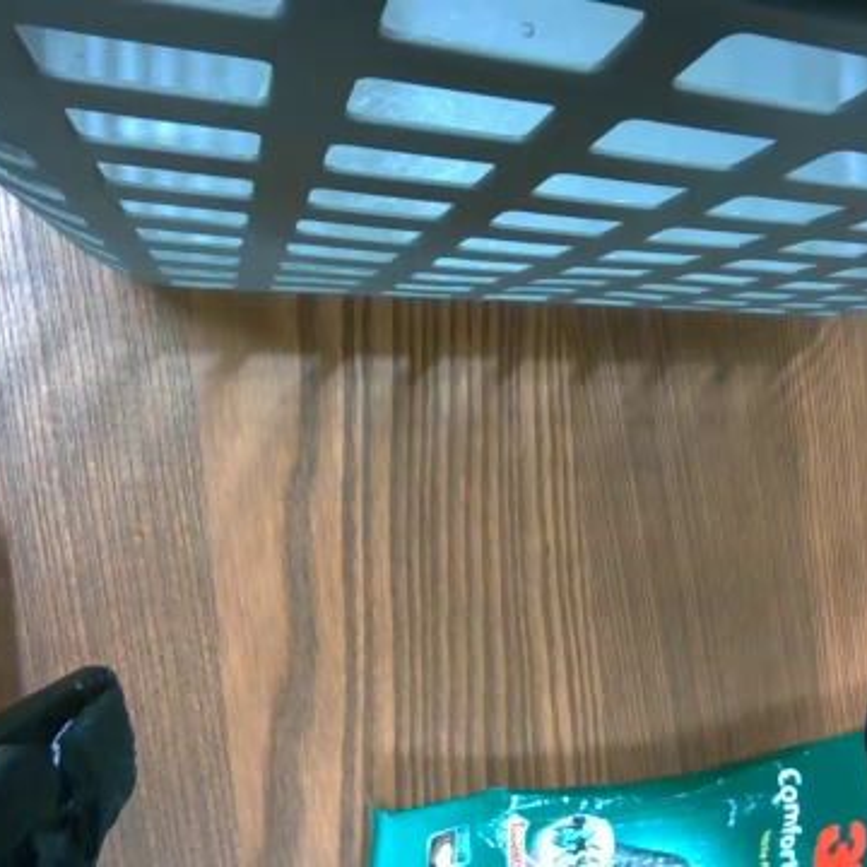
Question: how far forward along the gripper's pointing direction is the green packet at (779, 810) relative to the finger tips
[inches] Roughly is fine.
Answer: That'd be 7 in.

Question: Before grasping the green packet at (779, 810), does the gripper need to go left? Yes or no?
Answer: No.

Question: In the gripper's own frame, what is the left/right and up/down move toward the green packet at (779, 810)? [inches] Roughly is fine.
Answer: Go 5 in to the right and 9 in down.

